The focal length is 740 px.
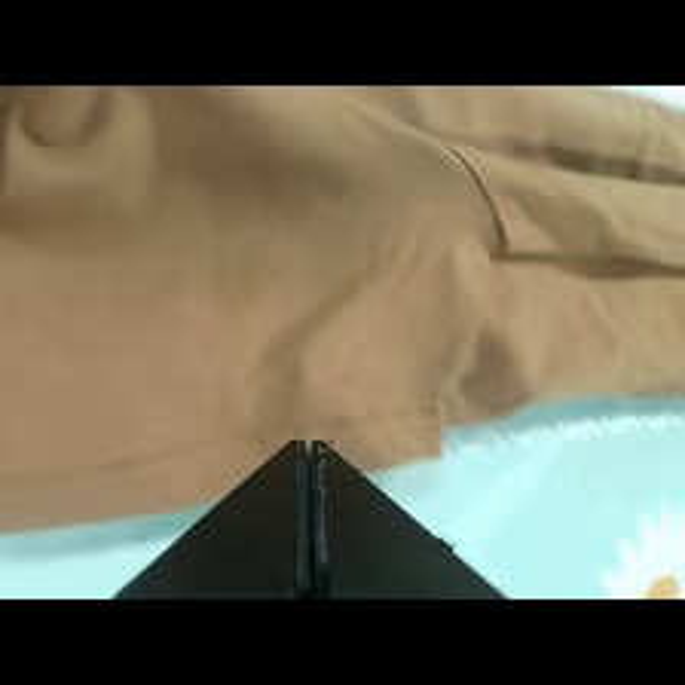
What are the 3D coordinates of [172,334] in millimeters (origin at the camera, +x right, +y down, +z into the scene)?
(-51, -7, 257)

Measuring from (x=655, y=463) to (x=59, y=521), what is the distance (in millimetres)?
324

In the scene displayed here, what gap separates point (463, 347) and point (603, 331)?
99 millimetres

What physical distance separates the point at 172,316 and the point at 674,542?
335 mm

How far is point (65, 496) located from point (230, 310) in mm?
85

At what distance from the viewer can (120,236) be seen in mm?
245

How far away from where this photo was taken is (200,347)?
263 mm

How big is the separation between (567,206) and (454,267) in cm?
7.7

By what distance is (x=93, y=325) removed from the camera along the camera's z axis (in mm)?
242

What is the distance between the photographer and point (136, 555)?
0.845 ft

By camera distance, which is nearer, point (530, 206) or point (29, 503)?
point (29, 503)

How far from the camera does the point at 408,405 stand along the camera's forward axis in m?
0.315

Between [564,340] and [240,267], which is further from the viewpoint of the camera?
[564,340]

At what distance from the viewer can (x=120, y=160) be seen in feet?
0.793

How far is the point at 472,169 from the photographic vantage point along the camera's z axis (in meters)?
0.324

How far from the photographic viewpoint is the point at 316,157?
0.279 m

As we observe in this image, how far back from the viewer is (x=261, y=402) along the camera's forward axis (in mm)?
277

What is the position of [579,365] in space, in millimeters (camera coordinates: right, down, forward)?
(131, 6, 369)

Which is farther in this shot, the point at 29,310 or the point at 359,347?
the point at 359,347

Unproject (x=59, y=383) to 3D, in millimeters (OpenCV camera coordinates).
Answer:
(-84, 10, 238)

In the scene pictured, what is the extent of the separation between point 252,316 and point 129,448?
65 mm
